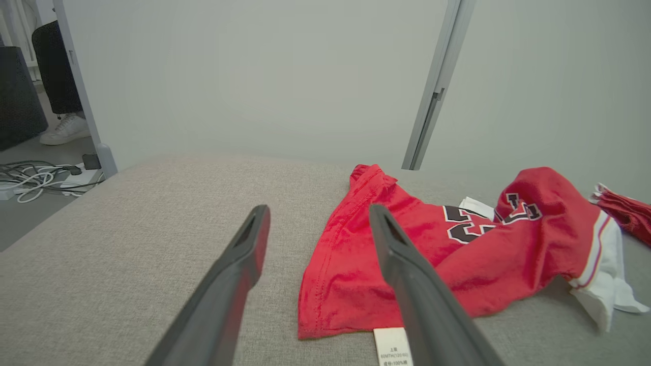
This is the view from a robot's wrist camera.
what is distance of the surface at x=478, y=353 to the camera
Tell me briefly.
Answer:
Roughly 5.2 cm from the viewpoint.
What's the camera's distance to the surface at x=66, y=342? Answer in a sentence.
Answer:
The depth is 17.2 cm.
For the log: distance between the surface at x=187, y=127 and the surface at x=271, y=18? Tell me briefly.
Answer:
About 39.7 cm.
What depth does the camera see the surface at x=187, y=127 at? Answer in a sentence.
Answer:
It's 76.0 cm away.
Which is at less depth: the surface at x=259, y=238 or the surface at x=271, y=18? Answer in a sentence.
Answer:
The surface at x=259, y=238 is nearer.
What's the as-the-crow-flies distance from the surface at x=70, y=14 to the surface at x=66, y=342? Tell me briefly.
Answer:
Around 85.7 cm, point to point.
